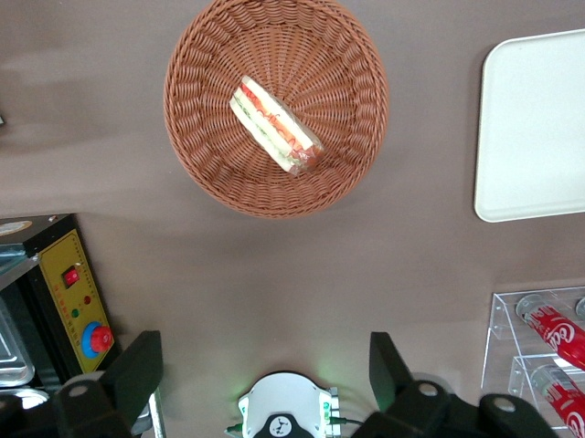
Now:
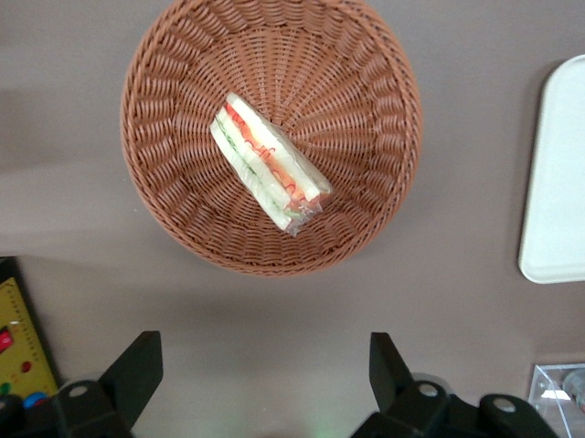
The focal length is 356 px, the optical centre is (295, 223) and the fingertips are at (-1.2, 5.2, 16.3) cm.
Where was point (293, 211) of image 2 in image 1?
[294, 157]
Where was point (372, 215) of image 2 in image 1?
[354, 167]
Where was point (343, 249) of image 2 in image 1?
[333, 194]
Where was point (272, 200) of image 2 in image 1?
[279, 150]
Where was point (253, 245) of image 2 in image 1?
[264, 195]
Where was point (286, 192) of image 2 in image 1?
[289, 144]
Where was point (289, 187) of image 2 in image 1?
[290, 141]
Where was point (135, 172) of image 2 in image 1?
[174, 137]
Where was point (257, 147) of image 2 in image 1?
[266, 114]
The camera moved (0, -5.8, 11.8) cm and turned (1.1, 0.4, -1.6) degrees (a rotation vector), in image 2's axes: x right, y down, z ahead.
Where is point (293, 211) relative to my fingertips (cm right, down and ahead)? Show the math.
Same point in image 1: (294, 157)
Lens distortion: small
Corrected for the turn = (294, 157) rotated by (-1.1, -0.4, 1.6) degrees = (293, 164)
Shift in y = 164 − 211 = -47 px
Pixels from centre = 164 − 223 = -59 px
Depth = (focal length × move down − pixels from centre × move ahead) / shift = (356 × (-5.8) − (-59) × 11.8) / (-47) = (-2064.8 − (-696.2)) / (-47) = -1368.6 / (-47) = 29.1 cm
Right of the camera = (x − centre x) × depth / focal length = (293 − 295) × 29.1 / 356 = -0.2 cm
Down from the camera = (y − centre y) × depth / focal length = (211 − 223) × 29.1 / 356 = -1.0 cm
Offset = (right, down, depth) − fingertips = (-0.2, -1.0, 29.1) − (-1.2, 5.2, 16.3) = (1.0, -6.2, 12.8) cm
If I closed now, would that point be between the fingertips? no
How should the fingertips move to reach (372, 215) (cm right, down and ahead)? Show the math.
Same point in image 1: (354, 167)
Lens distortion: small
Corrected for the turn = (354, 167) rotated by (-1.1, -0.4, 1.6) degrees = (353, 176)
Shift in y = 176 − 215 = -39 px
Pixels from centre = 176 − 223 = -47 px
Depth = (focal length × move down − pixels from centre × move ahead) / shift = (356 × (-5.8) − (-47) × 11.8) / (-39) = (-2064.8 − (-554.6)) / (-39) = -1510.2 / (-39) = 38.7 cm
Right of the camera = (x − centre x) × depth / focal length = (372 − 295) × 38.7 / 356 = 8.4 cm
Down from the camera = (y − centre y) × depth / focal length = (215 − 223) × 38.7 / 356 = -0.9 cm
Offset = (right, down, depth) − fingertips = (8.4, -0.9, 38.7) − (-1.2, 5.2, 16.3) = (9.6, -6.1, 22.4) cm
If I closed now, would that point be between the fingertips? no
